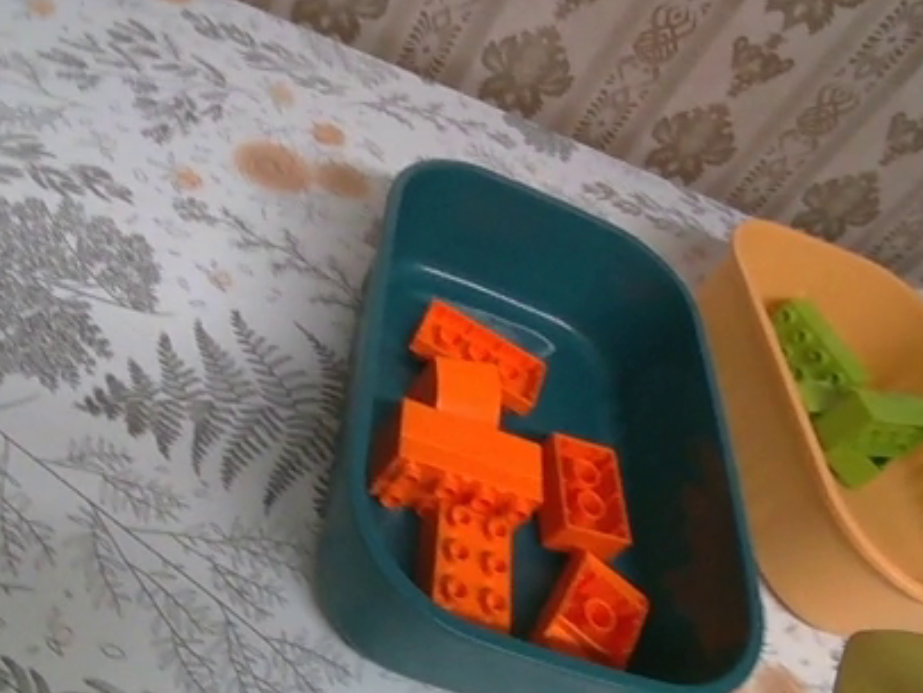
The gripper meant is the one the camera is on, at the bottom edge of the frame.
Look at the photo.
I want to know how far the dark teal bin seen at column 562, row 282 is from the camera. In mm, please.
459 millimeters
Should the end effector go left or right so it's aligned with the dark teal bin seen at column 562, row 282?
Right
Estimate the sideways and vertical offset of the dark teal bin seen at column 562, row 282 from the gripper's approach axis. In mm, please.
Right by 93 millimeters and down by 96 millimeters
